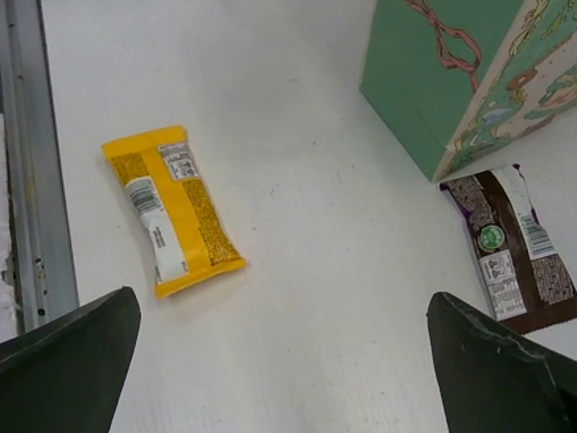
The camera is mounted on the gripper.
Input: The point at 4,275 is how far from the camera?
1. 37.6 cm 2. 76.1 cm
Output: 1. 37.6 cm
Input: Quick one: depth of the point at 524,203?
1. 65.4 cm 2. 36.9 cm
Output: 2. 36.9 cm
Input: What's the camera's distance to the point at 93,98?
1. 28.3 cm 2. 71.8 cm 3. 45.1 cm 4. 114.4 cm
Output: 3. 45.1 cm
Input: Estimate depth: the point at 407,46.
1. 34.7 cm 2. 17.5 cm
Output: 1. 34.7 cm
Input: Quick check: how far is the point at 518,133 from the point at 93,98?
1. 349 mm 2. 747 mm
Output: 1. 349 mm
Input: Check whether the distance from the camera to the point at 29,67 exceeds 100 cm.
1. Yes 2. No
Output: 2. No
